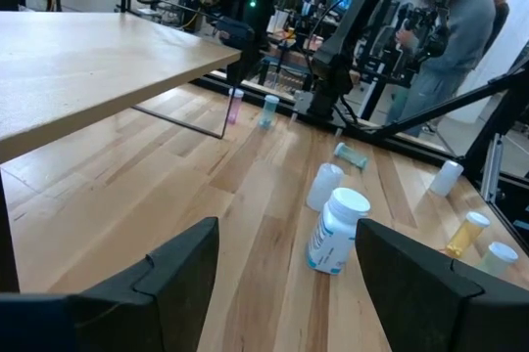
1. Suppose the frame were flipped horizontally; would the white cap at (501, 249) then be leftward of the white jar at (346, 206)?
yes
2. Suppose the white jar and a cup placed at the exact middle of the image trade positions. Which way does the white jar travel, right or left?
left
